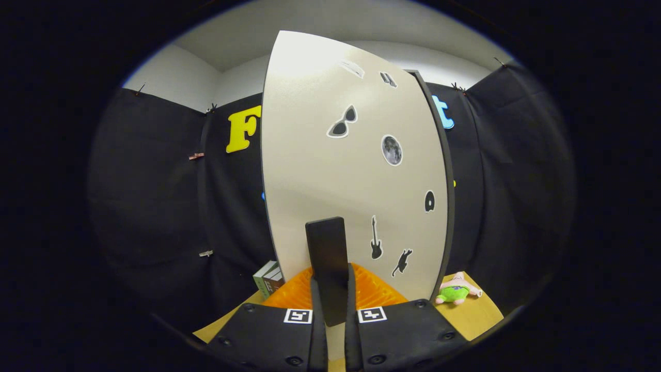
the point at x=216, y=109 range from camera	87 cm.
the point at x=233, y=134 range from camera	86 cm.
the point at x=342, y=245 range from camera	12 cm.
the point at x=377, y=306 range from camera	7 cm.
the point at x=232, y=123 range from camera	86 cm.
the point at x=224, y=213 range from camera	86 cm.
